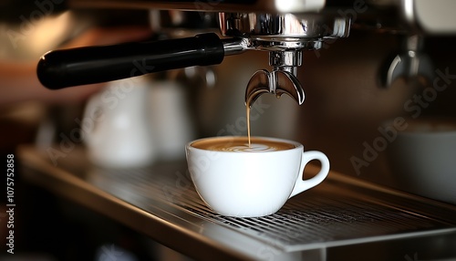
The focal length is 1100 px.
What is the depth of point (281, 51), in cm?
80.2
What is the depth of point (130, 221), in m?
0.884
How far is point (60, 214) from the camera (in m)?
1.188
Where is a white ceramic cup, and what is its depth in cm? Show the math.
Location: (252, 177)
Edge pixels: (191, 179), (328, 172)
Apparent size = sqrt((328 - 191)^2 + (179 - 172)^2) = 137 px
Real size: about 10.4 cm
Distance from the camera = focal length * real size / apparent size = 1100 * 10.4 / 137 = 83.5 cm
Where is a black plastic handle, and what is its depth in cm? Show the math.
Location: (126, 60)
Edge pixels: (36, 71), (222, 47)
Apparent size = sqrt((222 - 36)^2 + (71 - 47)^2) = 188 px
Real size: about 13.0 cm
Distance from the camera = focal length * real size / apparent size = 1100 * 13.0 / 188 = 76.1 cm
